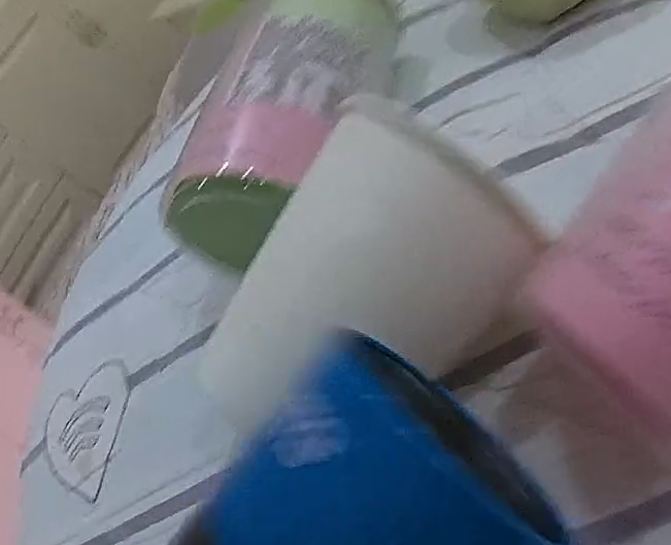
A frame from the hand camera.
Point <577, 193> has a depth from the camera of 0.185 m.
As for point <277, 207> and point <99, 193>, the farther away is point <99, 193>.
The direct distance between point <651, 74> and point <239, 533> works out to 0.198 m.
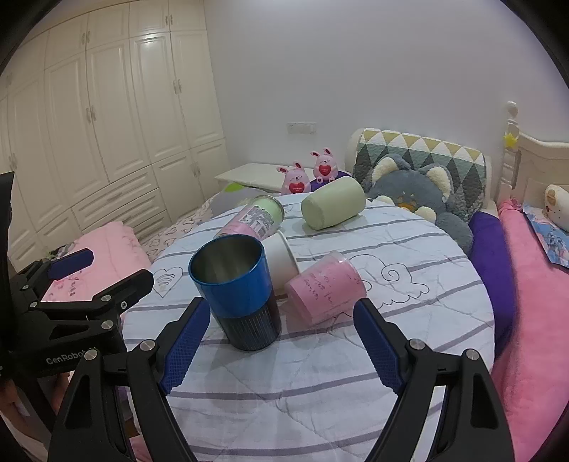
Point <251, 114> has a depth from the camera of 1.549 m.
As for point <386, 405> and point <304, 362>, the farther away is point <304, 362>.
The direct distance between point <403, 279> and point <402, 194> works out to 0.639 m.
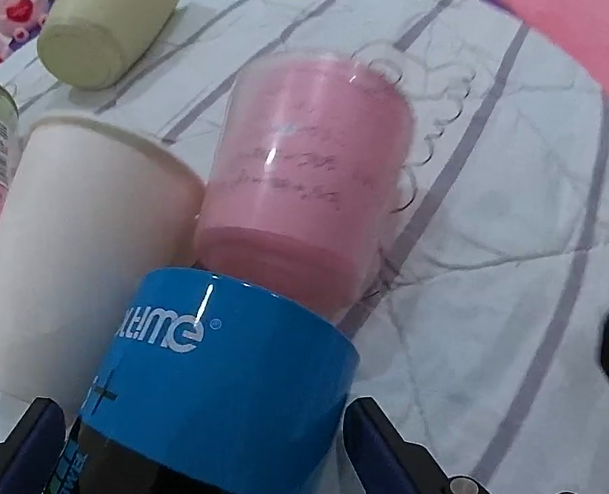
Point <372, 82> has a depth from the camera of 0.123 m.
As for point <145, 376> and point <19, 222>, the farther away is point <19, 222>.
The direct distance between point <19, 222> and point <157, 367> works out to 0.066 m.
